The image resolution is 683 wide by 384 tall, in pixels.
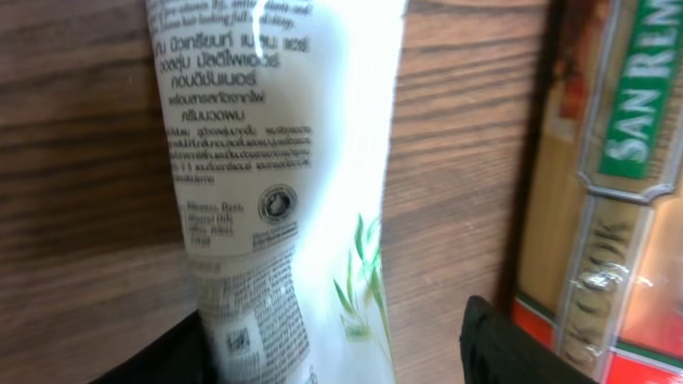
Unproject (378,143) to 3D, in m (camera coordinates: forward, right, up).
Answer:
(0.119, 0.012, 0.016)

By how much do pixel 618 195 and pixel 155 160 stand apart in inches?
5.72

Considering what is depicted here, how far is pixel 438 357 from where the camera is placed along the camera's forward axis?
0.517ft

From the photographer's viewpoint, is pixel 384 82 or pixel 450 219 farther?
pixel 450 219

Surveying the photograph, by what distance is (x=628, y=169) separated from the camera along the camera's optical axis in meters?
0.111

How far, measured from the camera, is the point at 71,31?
0.088 m

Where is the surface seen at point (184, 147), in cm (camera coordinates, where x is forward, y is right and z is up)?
(6.7, -3.0, 0.9)

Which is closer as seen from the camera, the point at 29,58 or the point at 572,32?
the point at 29,58

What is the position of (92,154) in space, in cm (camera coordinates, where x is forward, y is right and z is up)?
(9.7, -6.9, 1.1)

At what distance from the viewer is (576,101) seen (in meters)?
0.122

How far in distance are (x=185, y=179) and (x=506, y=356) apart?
0.237ft

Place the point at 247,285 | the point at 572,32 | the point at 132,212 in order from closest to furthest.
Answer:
1. the point at 247,285
2. the point at 132,212
3. the point at 572,32

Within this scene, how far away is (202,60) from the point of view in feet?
0.208

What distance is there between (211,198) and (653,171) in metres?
0.127

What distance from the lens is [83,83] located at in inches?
3.62

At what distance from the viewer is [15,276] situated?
0.100 metres

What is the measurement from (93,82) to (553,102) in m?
0.151

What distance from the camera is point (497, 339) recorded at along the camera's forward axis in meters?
0.073

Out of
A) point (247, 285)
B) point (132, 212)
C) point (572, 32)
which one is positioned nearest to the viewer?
point (247, 285)

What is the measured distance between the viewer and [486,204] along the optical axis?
0.141 metres

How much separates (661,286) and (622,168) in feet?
0.128

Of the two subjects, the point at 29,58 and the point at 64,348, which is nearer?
the point at 29,58
